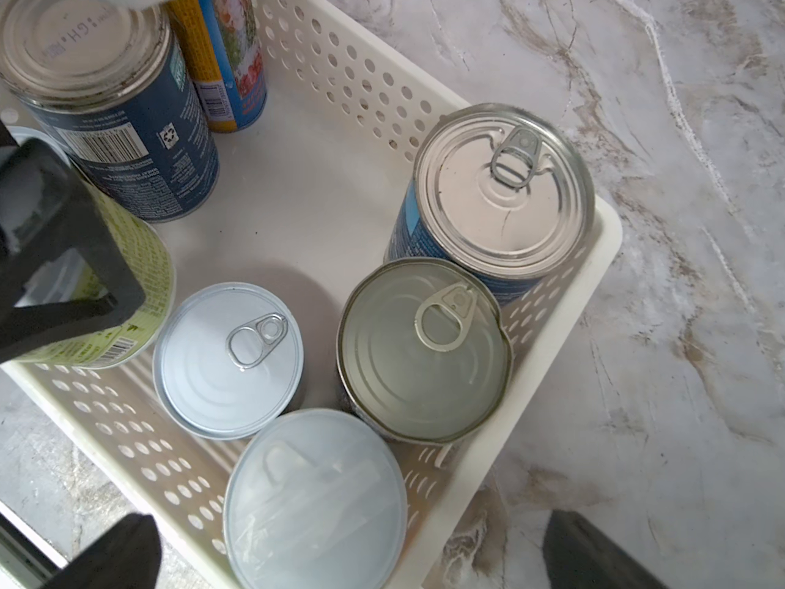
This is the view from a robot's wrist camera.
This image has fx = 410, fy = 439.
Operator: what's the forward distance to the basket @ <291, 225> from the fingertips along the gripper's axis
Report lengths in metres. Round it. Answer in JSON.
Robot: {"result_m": 0.22}
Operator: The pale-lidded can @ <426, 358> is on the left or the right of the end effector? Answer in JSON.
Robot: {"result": "right"}
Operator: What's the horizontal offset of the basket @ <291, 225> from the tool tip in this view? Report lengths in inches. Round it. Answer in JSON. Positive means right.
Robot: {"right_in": -2}
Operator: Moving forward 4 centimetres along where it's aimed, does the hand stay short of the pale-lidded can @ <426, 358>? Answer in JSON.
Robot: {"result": true}
